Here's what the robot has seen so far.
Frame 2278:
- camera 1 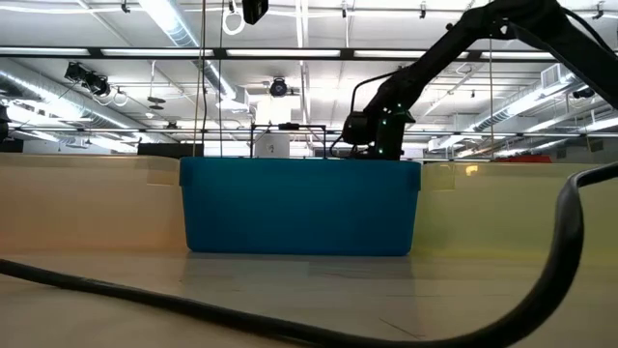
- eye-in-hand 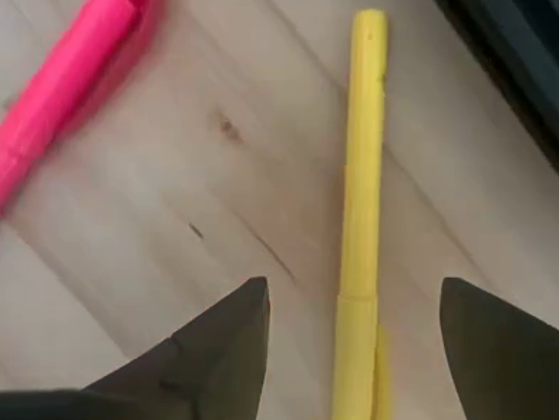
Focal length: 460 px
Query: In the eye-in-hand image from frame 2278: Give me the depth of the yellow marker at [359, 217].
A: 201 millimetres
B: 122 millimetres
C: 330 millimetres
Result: B
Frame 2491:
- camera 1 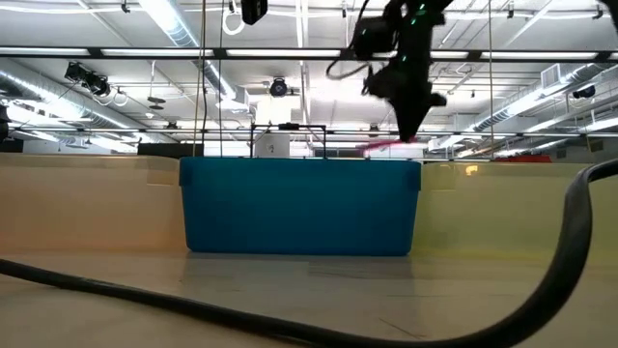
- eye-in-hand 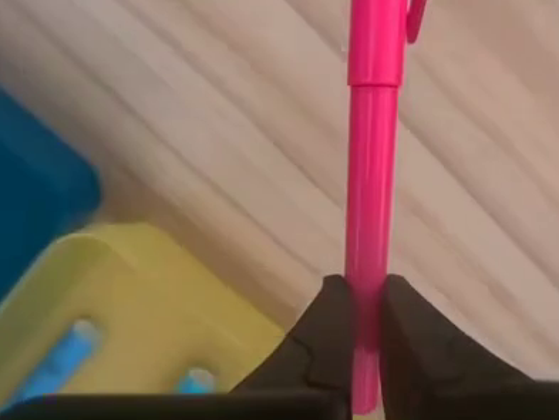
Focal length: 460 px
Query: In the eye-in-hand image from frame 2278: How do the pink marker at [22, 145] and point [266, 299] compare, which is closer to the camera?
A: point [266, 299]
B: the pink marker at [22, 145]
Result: A
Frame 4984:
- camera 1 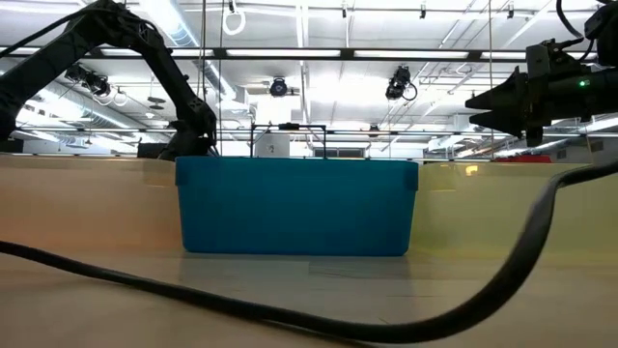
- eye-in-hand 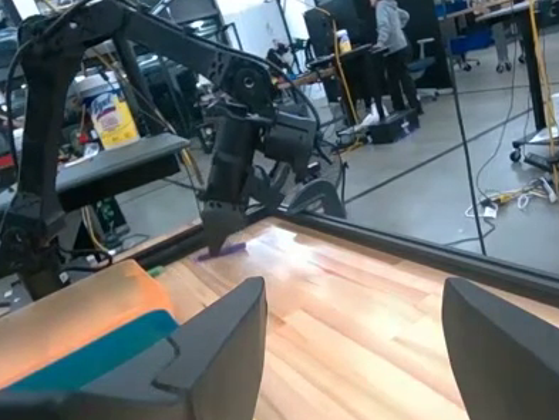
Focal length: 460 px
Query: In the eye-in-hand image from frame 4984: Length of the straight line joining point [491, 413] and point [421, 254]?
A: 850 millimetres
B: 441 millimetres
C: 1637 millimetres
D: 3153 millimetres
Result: B
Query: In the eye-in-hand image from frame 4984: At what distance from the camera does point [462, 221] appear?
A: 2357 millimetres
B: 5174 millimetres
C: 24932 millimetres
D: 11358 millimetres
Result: A
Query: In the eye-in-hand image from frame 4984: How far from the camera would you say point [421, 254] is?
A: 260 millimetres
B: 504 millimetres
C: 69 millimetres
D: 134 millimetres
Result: B
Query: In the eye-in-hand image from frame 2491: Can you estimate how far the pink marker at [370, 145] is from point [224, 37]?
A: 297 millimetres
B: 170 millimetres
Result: B
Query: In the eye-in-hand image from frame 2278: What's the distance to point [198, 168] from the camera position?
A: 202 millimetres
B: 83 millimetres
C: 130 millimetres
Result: C
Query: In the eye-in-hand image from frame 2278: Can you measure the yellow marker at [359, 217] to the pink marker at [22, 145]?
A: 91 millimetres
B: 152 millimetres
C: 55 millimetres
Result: A
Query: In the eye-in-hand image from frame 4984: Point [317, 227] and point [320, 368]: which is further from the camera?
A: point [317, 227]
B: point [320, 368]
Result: A
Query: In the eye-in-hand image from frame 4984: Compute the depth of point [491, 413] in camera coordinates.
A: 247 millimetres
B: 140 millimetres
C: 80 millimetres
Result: C
